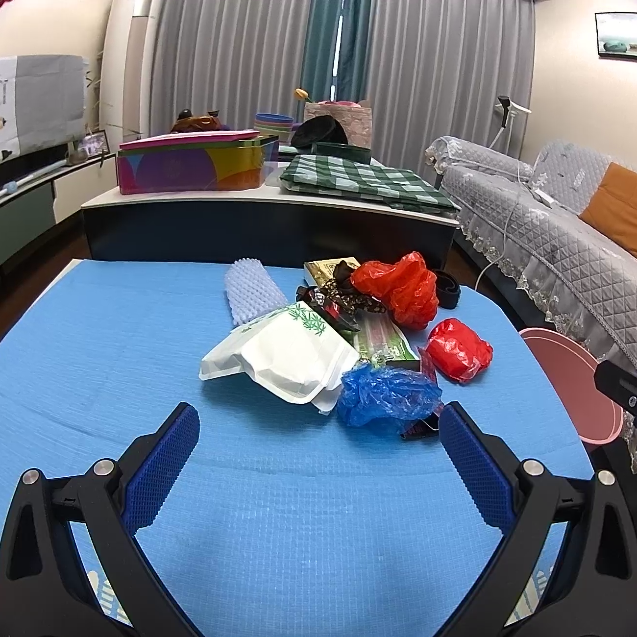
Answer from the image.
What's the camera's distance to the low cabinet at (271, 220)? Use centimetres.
38.2
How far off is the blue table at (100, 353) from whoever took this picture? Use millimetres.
250
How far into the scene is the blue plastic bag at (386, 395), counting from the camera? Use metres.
0.195
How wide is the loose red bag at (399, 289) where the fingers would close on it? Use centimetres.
8.3
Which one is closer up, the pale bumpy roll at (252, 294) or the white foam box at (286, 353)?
white foam box
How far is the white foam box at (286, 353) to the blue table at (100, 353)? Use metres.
0.205
